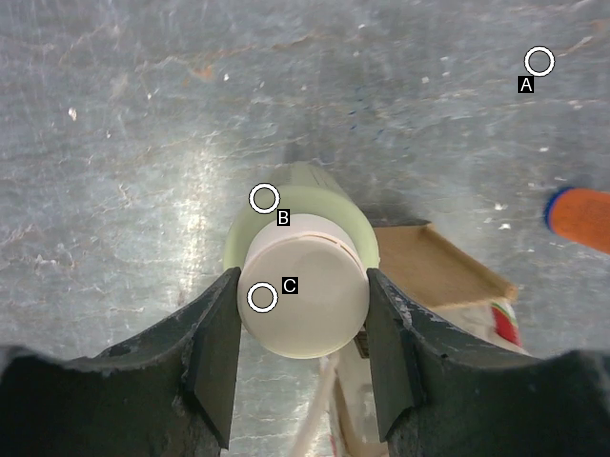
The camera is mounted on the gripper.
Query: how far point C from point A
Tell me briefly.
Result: I'd say 39.1 centimeters.
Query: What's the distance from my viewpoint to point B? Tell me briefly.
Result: About 15.9 centimeters.
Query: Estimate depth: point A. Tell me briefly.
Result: That's 36.6 centimeters.
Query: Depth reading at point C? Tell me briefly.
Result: Roughly 12.7 centimeters from the viewpoint.
